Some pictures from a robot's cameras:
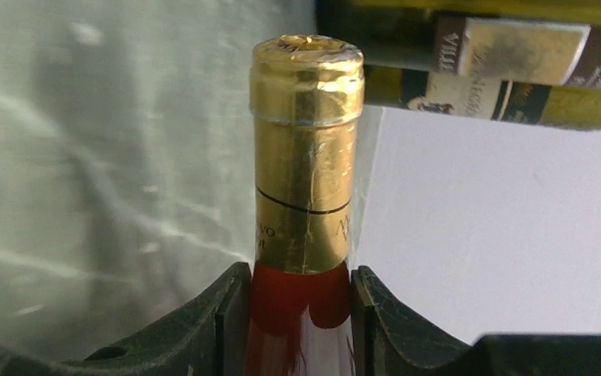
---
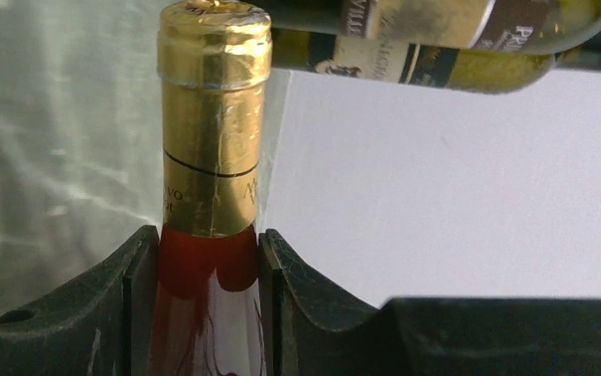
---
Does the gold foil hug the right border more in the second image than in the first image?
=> No.
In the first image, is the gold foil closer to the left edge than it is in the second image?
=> No.
